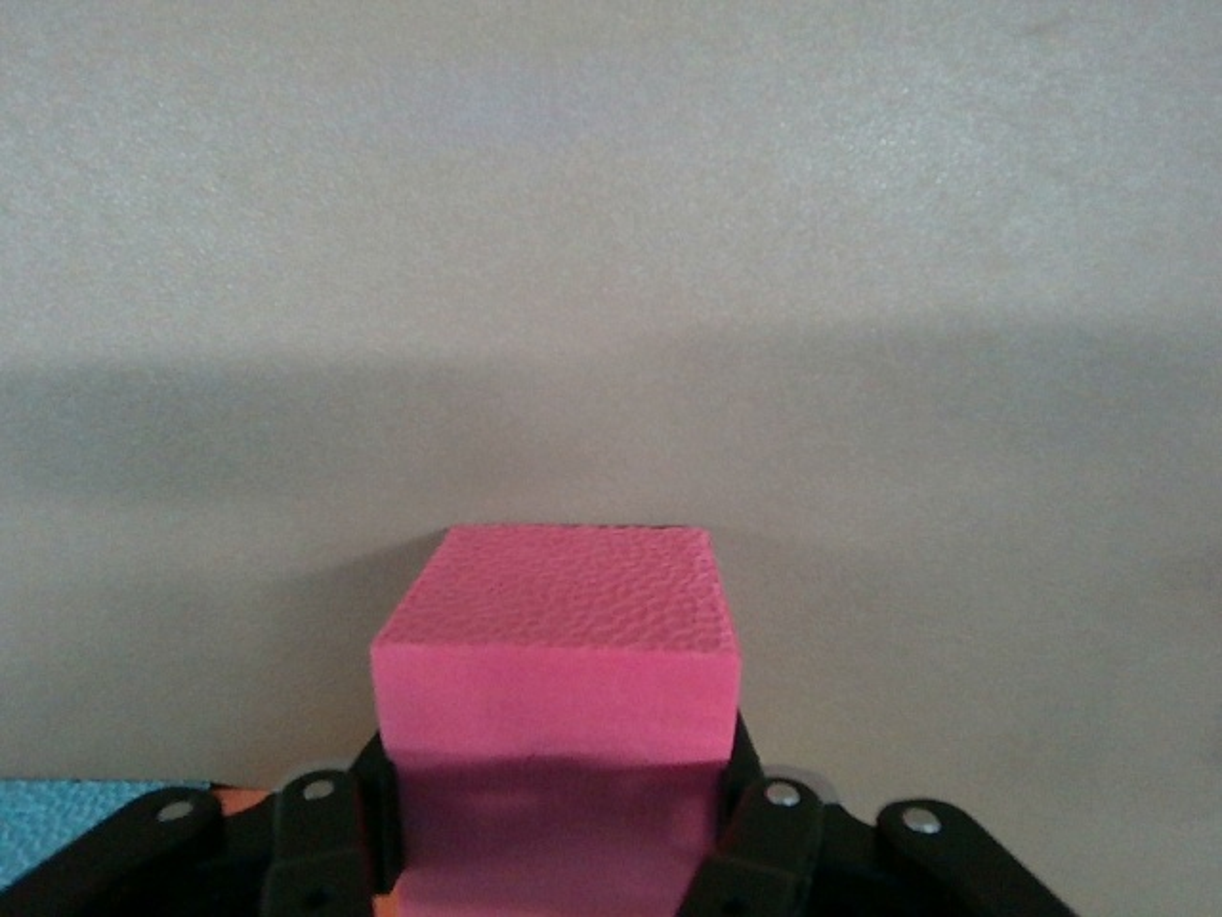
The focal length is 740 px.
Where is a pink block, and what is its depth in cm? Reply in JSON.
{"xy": [558, 660], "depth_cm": 11.7}
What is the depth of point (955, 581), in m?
0.182
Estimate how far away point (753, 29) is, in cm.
15.0
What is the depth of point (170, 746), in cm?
18.2
